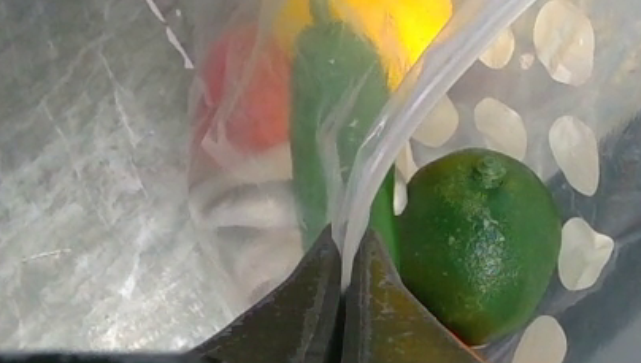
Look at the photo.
larger camera distance the spot at (186, 27) or the spot at (326, 262)	the spot at (186, 27)
the spot at (148, 21) camera distance	332mm
the spot at (148, 21) / the spot at (122, 235) distance	104mm
